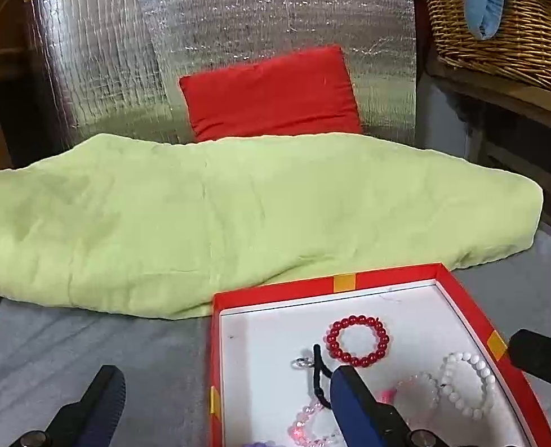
15 inches — is the silver foil panel near (226,30) closer than that to the camera? (Y/N)
N.
Find the distance between the spot at pixel (49,404) and the camera. Measure in inches.
Its depth is about 9.8 inches.
Report the depth value at the spot at pixel (428,178). Measure in inches.
17.3 inches, roughly.
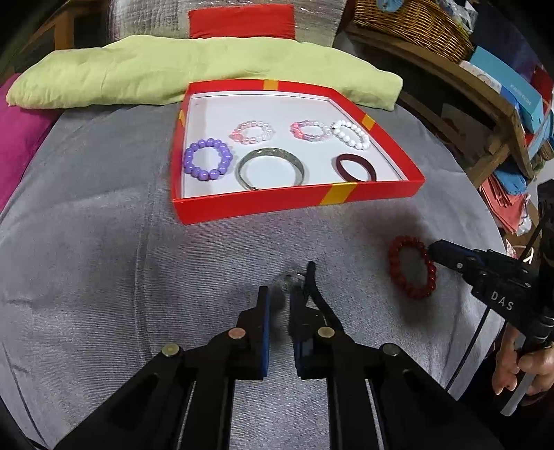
6 inches — is the pale green cushion near (194,69) closer than that to the camera? (Y/N)
N.
Find the distance between the shallow red box near (294,203) and the camera. Measure in inches.
Its depth is about 6.9 inches.
Report the depth value at the spot at pixel (265,81). Measure in inches.
11.5 inches, roughly.
